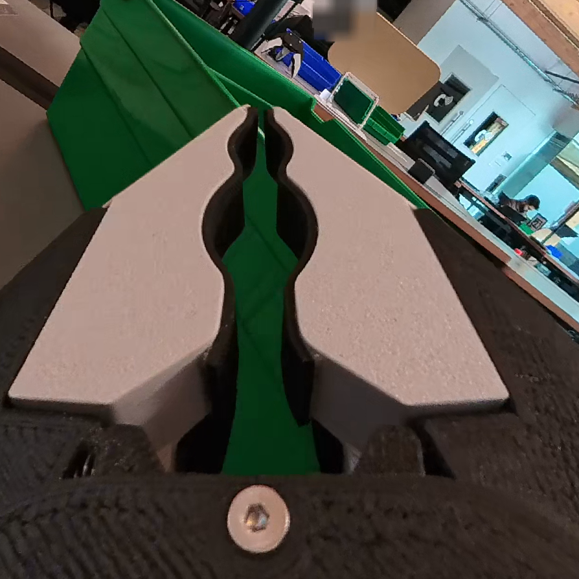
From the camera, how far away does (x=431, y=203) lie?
1.773 m

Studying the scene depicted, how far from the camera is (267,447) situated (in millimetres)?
168

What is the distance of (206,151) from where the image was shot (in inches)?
4.22

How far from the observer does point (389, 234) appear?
9.2cm

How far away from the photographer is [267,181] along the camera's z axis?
17.0cm

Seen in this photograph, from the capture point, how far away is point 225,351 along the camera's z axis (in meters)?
0.076

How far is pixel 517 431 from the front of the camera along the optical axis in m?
0.069

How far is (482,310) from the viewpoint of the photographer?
0.081 m

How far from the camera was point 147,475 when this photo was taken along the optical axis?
6.2 cm
